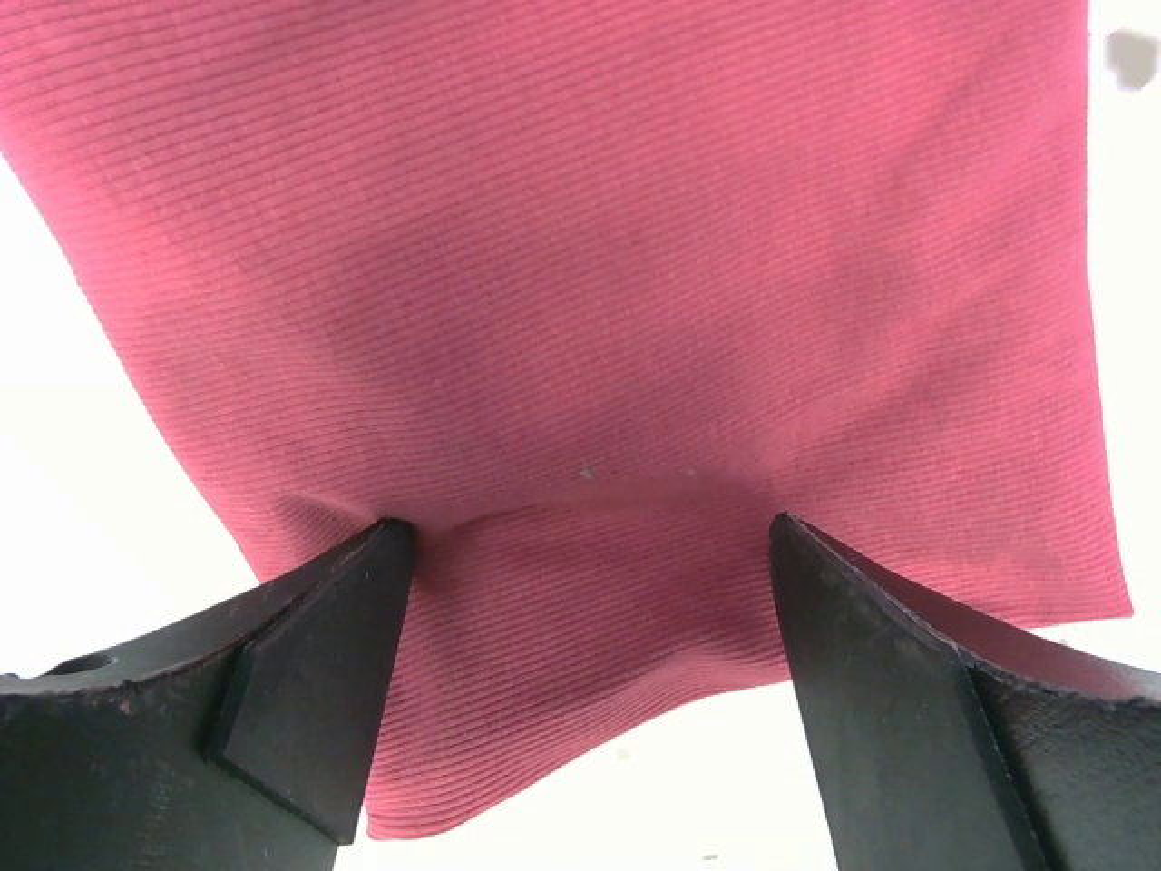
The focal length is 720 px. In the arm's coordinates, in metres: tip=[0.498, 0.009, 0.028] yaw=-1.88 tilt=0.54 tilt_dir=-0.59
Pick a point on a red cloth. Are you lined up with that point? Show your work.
Red cloth: at (574, 285)
Spot straight below the gripper: (588, 532)
Error right in the picture ≈ -0.003 m
Error up in the picture ≈ 0.052 m
Picture right, in the arm's axes = (cos(yaw), sin(yaw)) = (cos(-1.88), sin(-1.88)) = (-0.304, -0.953)
Picture up, in the arm's axes = (-sin(yaw), cos(yaw)) = (0.953, -0.304)
Move = error right * picture right + error up * picture up = -0.003 * (-0.304, -0.953) + 0.052 * (0.953, -0.304) = (0.050, -0.013) m
New position = tip + move = (0.498, 0.009) + (0.050, -0.013) = (0.548, -0.004) m
Length of the move = sqrt(0.050^2 + (-0.013)^2) = 0.052 m
Lined up (within 0.02 m)? 0.052 >= 0.02, so no
